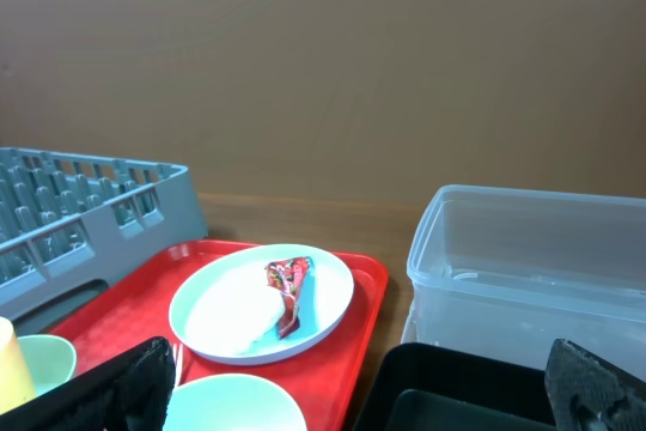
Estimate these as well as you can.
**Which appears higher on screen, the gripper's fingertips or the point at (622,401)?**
the gripper's fingertips

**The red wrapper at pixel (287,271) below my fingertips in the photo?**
no

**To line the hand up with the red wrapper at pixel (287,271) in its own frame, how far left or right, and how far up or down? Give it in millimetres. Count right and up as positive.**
-85, -172

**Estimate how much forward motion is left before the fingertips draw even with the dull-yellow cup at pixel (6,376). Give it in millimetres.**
107

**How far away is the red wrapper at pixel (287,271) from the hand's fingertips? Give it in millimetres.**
361

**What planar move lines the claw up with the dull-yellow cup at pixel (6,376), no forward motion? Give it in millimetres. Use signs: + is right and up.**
-226, -125

